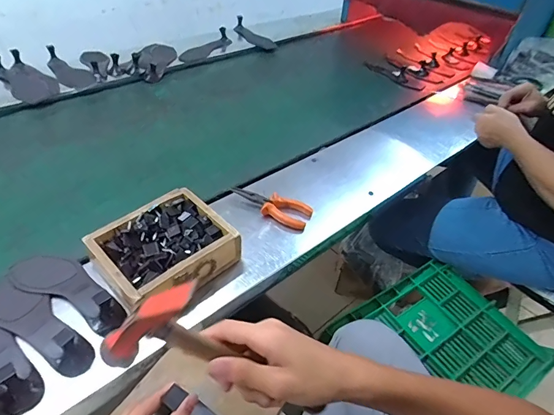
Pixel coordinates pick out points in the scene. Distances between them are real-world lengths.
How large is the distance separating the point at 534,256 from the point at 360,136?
0.45 metres

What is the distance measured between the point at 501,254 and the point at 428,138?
311 mm

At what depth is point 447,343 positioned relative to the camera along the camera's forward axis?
0.77 metres

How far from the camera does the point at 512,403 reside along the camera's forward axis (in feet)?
1.24

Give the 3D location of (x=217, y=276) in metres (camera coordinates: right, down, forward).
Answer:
(-0.092, 0.107, 0.580)

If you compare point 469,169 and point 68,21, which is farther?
point 68,21

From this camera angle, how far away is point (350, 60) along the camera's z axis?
1.30 m

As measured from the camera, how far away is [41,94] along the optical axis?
37.82 inches

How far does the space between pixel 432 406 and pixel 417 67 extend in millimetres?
1150

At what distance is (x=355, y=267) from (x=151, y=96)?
861 mm

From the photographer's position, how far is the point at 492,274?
861mm

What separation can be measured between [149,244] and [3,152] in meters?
0.50

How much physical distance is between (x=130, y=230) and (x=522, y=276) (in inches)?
31.95

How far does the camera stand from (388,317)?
2.635 ft

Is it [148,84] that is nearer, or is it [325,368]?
[325,368]

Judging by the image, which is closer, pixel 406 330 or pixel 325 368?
pixel 325 368

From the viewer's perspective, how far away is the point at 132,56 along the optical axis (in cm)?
108.2

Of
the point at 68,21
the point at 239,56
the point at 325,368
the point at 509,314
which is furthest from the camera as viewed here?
the point at 68,21

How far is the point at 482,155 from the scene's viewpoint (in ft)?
3.36

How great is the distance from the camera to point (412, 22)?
56.54 inches

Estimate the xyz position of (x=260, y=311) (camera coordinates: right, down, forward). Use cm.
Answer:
(-4.6, 28.3, 103.1)

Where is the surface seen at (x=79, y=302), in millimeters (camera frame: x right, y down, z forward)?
(-279, 135, 535)

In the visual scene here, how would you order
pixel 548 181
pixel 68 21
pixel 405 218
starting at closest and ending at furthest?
pixel 548 181 < pixel 405 218 < pixel 68 21
